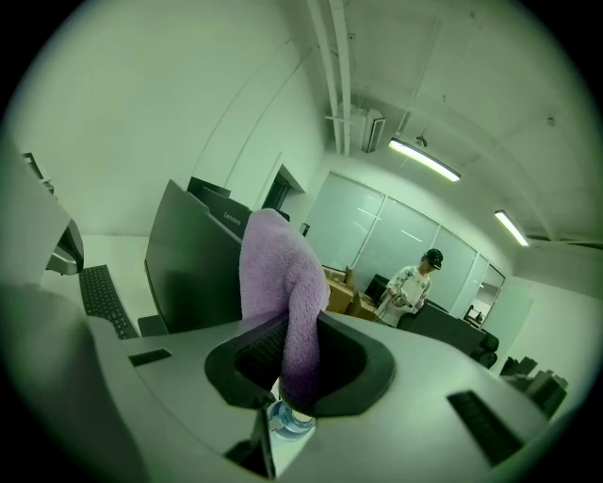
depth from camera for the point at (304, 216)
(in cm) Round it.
277 centimeters
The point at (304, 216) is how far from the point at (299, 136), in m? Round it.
1.45 meters
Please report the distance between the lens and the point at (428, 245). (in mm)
2133 millimeters
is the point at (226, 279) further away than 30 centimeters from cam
no
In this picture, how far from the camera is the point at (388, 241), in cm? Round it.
236 centimeters
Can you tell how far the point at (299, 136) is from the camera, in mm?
1654 millimeters
